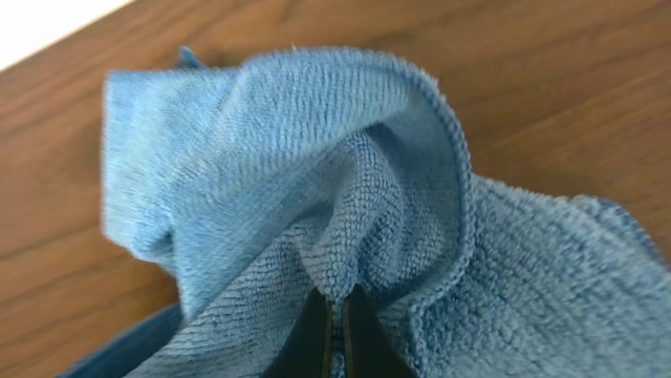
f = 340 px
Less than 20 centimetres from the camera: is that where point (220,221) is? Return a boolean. True
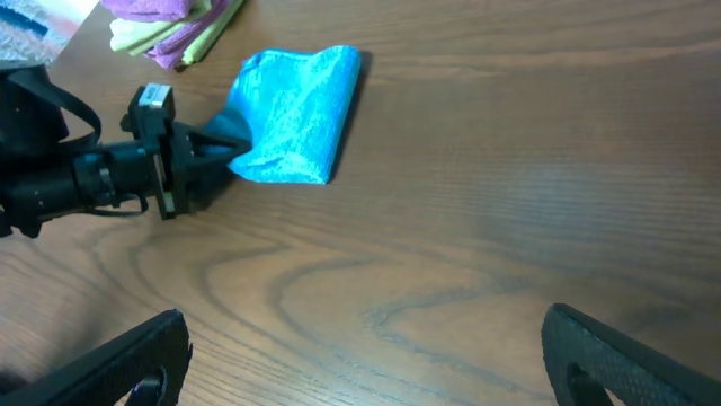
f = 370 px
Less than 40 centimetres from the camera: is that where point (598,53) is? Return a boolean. True
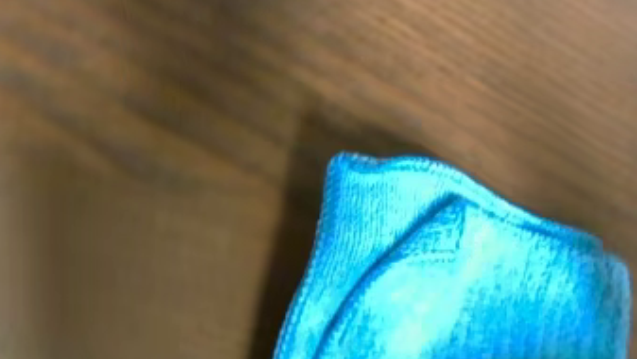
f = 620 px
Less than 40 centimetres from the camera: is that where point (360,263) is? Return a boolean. True
